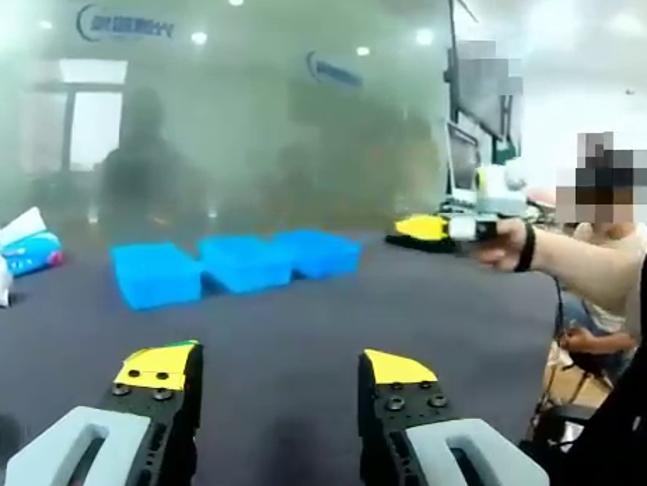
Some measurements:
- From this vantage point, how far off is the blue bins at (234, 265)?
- 43.5 cm
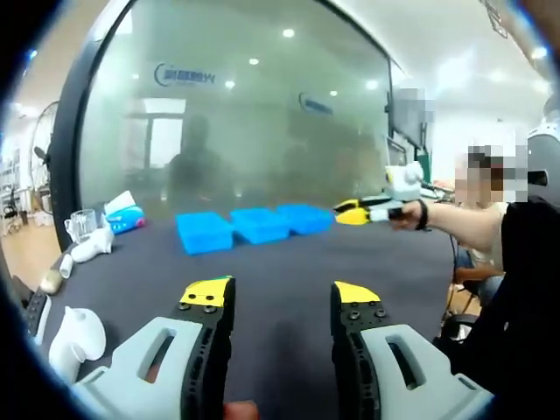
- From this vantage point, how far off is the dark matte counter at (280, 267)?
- 34.9 cm
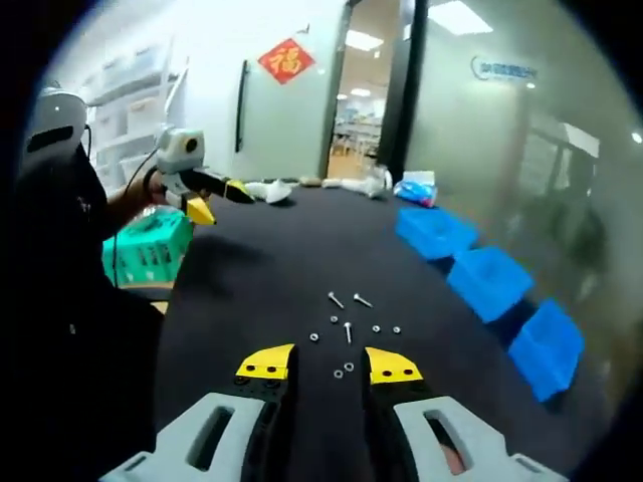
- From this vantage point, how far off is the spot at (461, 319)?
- 24.9 cm
